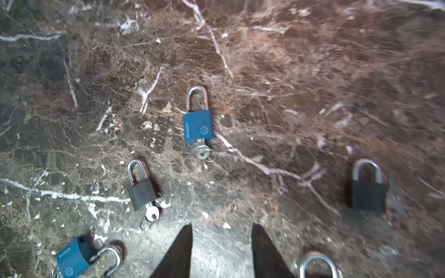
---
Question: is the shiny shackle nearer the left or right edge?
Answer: left

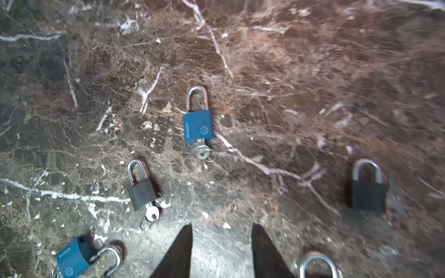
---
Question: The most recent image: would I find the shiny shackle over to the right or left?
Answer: left

